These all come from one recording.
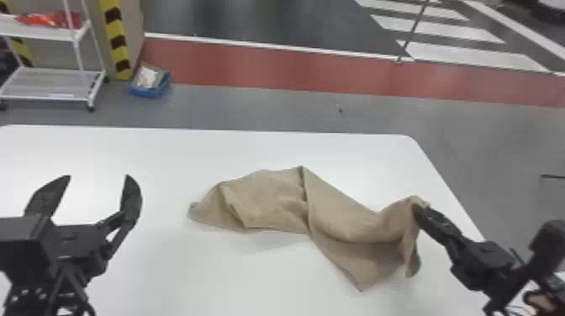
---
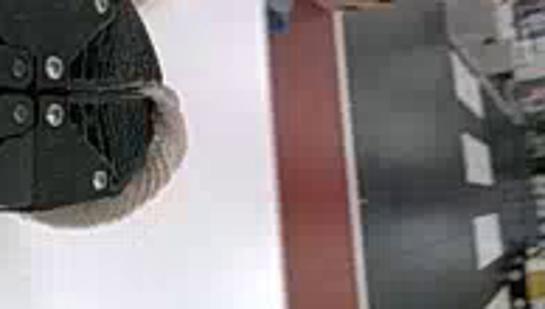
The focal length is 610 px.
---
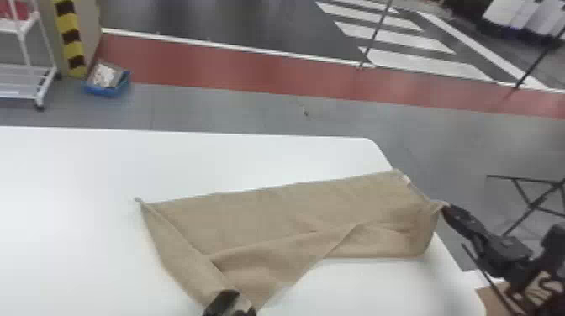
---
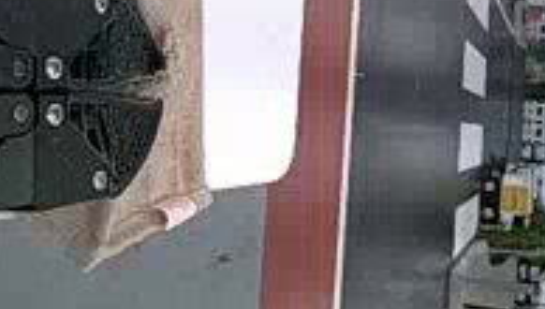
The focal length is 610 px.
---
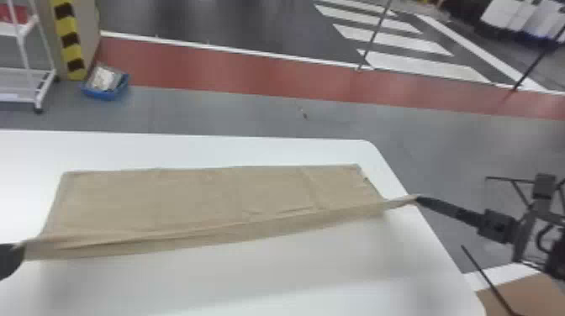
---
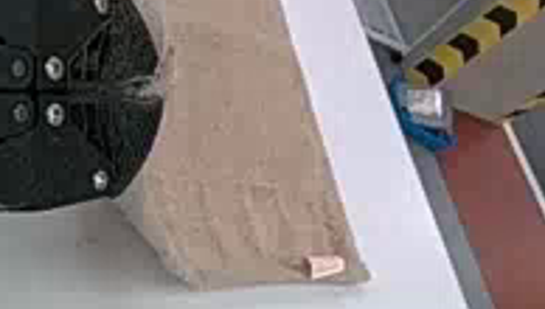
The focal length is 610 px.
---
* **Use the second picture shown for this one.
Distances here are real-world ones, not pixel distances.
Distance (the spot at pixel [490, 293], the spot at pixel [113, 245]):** 7.00 meters.
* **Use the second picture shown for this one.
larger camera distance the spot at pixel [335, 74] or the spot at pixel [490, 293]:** The spot at pixel [490, 293].
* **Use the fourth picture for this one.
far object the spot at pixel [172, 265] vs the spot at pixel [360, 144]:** The spot at pixel [360, 144].
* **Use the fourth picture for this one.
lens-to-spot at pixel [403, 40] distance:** 4.07 meters.
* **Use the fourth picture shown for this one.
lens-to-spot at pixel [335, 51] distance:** 2.93 meters.
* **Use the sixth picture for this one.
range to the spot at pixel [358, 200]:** 0.48 meters.
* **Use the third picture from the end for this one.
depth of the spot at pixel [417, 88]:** 4.51 meters.
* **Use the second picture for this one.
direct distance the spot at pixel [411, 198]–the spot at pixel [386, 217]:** 0.63 meters.
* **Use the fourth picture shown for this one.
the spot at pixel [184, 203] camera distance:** 0.44 meters.
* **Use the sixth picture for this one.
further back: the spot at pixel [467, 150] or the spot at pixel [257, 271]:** The spot at pixel [467, 150].
